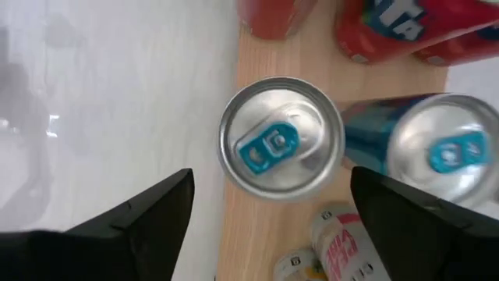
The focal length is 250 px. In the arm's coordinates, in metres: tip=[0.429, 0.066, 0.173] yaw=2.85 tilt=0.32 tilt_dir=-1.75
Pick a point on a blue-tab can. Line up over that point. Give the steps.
Blue-tab can: at (422, 137)
Spot straight below the gripper: (271, 184)
Gap right in the image ~ 0.062 m
Gap up in the image ~ 0.021 m
Image right, in the arm's axes = (cos(yaw), sin(yaw)) = (cos(2.85), sin(2.85)) = (-0.958, 0.287)
Image up, in the arm's axes = (-sin(yaw), cos(yaw)) = (-0.287, -0.958)
Move = gap right * image right + gap up * image up = 0.062 * (-0.958, 0.287) + 0.021 * (-0.287, -0.958) = (-0.065, -0.002) m
New position = tip + move = (0.429, 0.066) + (-0.065, -0.002) = (0.364, 0.064) m
Length of the move = sqrt((-0.065)**2 + (-0.002)**2) = 0.065 m
Lined up to begin with (within 0.02 m)? 0.065 >= 0.02, so no
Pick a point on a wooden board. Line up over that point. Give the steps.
Wooden board: at (266, 225)
Spot straight below the gripper: (271, 184)
Gap right in the image ~ 0.003 m
Gap up in the image ~ -0.067 m
Image right, in the arm's axes = (cos(yaw), sin(yaw)) = (cos(2.85), sin(2.85)) = (-0.958, 0.287)
Image up, in the arm's axes = (-sin(yaw), cos(yaw)) = (-0.287, -0.958)
Move = gap right * image right + gap up * image up = 0.003 * (-0.958, 0.287) + (-0.067) * (-0.287, -0.958) = (0.016, 0.065) m
New position = tip + move = (0.429, 0.066) + (0.016, 0.065) = (0.445, 0.131) m
Length of the move = sqrt(0.016**2 + 0.065**2) = 0.067 m
Lined up to begin with (within 0.02 m)? 0.067 >= 0.02, so no
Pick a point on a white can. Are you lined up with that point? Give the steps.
White can: at (341, 243)
Spot straight below the gripper: (271, 184)
Gap right in the image ~ 0.056 m
Gap up in the image ~ -0.056 m
Image right, in the arm's axes = (cos(yaw), sin(yaw)) = (cos(2.85), sin(2.85)) = (-0.958, 0.287)
Image up, in the arm's axes = (-sin(yaw), cos(yaw)) = (-0.287, -0.958)
Move = gap right * image right + gap up * image up = 0.056 * (-0.958, 0.287) + (-0.056) * (-0.287, -0.958) = (-0.038, 0.070) m
New position = tip + move = (0.429, 0.066) + (-0.038, 0.070) = (0.391, 0.136) m
Length of the move = sqrt((-0.038)**2 + 0.070**2) = 0.080 m
Lined up (within 0.02 m)? 0.080 >= 0.02, so no
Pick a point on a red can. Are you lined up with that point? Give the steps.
Red can: at (387, 28)
Spot straight below the gripper: (271, 184)
Gap right in the image ~ 0.072 m
Gap up in the image ~ 0.085 m
Image right, in the arm's axes = (cos(yaw), sin(yaw)) = (cos(2.85), sin(2.85)) = (-0.958, 0.287)
Image up, in the arm's axes = (-sin(yaw), cos(yaw)) = (-0.287, -0.958)
Move = gap right * image right + gap up * image up = 0.072 * (-0.958, 0.287) + 0.085 * (-0.287, -0.958) = (-0.093, -0.061) m
New position = tip + move = (0.429, 0.066) + (-0.093, -0.061) = (0.336, 0.005) m
Length of the move = sqrt((-0.093)**2 + (-0.061)**2) = 0.111 m
Lined up (within 0.02 m)? 0.111 >= 0.02, so no
